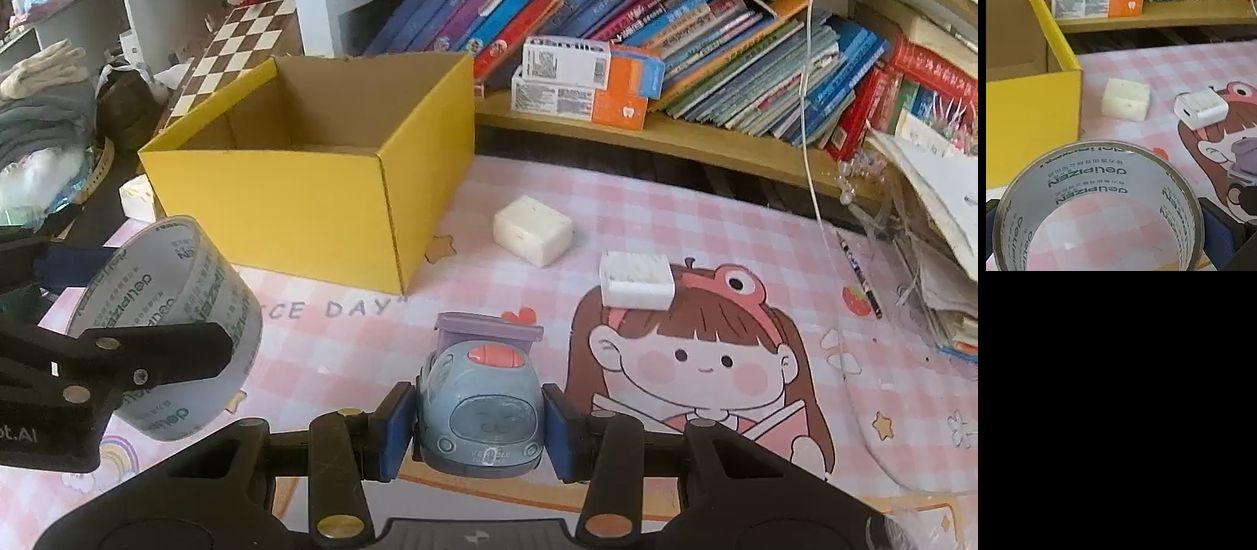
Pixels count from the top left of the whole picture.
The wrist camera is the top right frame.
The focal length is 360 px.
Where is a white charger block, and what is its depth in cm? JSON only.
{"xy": [1201, 110], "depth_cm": 39.7}
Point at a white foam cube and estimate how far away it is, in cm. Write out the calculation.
Position in the image: (1126, 98)
Endpoints: (1102, 96), (1149, 104)
Size in pixels = √((1149 - 1102)² + (104 - 96)²) = 48 px
Actual size ≈ 5.3 cm
Distance from the camera = focal length · actual size / size in pixels = 360 · 5.3 / 48 = 39.8 cm
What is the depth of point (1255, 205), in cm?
19.3
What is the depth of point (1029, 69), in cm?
47.6
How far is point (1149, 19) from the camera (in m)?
0.546
